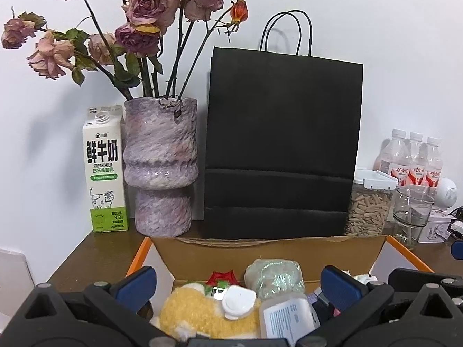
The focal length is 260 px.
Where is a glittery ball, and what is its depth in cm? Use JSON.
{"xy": [274, 277], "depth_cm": 26.5}
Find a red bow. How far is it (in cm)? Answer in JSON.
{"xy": [220, 277], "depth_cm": 28.0}
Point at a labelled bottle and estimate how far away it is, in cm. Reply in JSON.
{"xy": [289, 319], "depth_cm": 17.3}
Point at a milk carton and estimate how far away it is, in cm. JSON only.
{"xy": [104, 174], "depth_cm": 41.8}
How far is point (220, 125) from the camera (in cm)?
39.2
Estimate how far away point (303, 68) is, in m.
0.367
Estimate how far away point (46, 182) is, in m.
0.512
